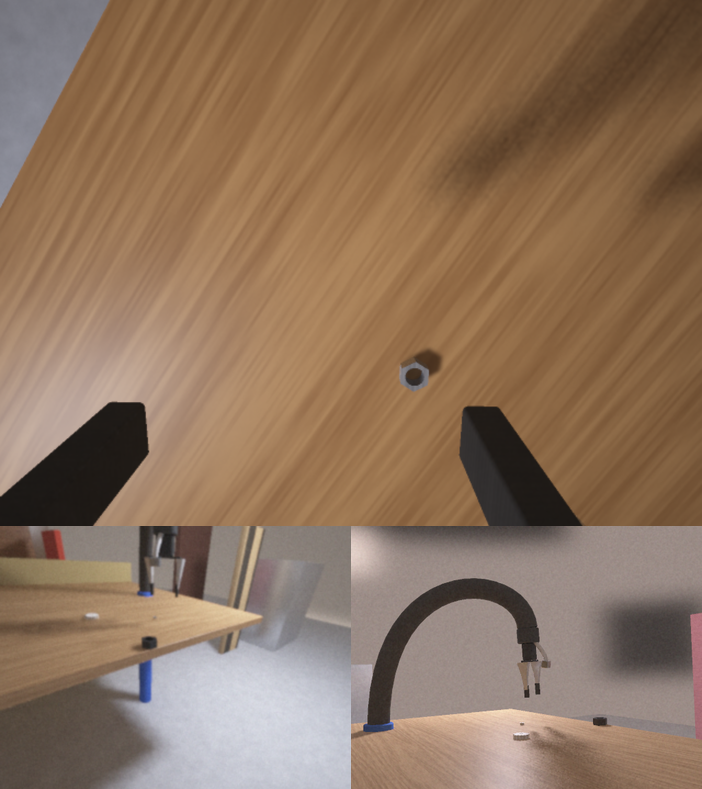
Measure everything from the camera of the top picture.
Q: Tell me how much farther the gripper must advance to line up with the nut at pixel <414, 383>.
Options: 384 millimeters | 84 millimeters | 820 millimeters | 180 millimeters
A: 84 millimeters
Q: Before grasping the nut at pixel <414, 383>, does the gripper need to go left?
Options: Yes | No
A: No
